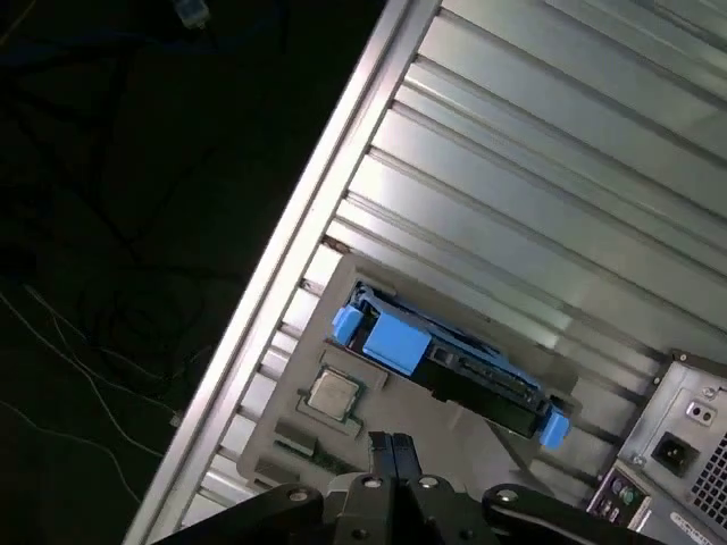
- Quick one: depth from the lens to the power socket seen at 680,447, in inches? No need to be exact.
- 13 inches
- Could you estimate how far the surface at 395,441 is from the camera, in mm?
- 148 millimetres
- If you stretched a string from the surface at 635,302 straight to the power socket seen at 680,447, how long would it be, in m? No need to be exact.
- 0.11 metres
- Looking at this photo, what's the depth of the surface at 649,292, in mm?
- 368 millimetres
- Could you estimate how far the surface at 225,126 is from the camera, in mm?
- 1160 millimetres
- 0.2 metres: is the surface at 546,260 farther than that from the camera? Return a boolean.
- true
